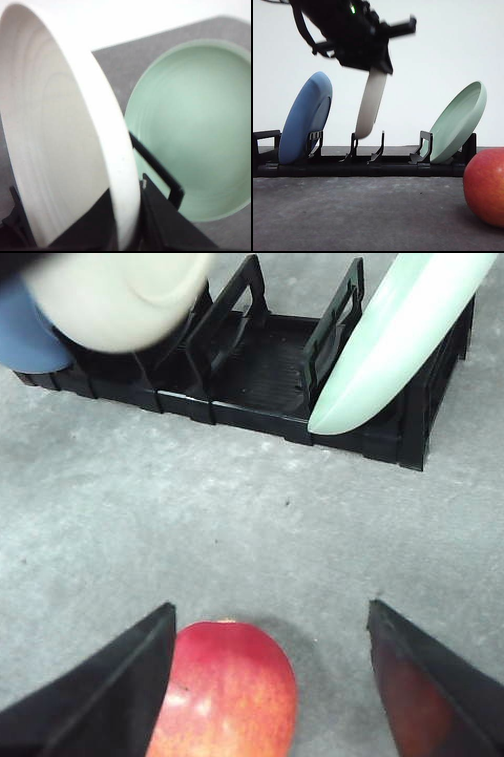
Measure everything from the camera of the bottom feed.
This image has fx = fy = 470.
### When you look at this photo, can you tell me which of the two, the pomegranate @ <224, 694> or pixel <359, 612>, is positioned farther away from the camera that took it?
pixel <359, 612>

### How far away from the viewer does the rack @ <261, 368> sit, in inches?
approx. 16.0 in

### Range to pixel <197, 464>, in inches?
approx. 14.9 in

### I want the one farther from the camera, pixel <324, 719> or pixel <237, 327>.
pixel <237, 327>

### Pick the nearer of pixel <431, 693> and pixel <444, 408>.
pixel <431, 693>

